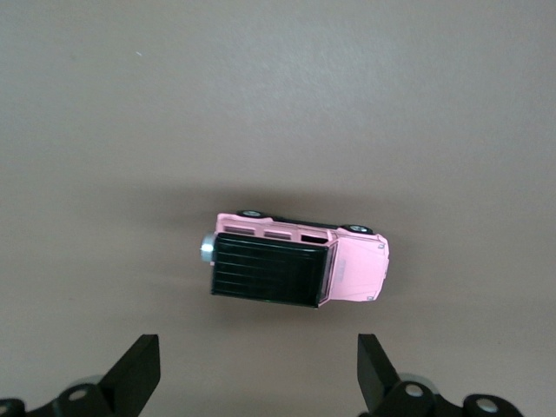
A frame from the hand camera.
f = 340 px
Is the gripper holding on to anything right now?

No, its fingers are apart with nothing between their tips.

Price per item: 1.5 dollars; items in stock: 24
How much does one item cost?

1.5 dollars

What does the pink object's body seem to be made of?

Painted metal or plastic

What distance separates pixel (87, 172) from the camera?

about 0.249 metres

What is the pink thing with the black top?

It's a toy car that looks like a jeep or SUV.

What depth would a depth sensor at the camera report for the toy located at (295, 268)?

about 0.213 metres

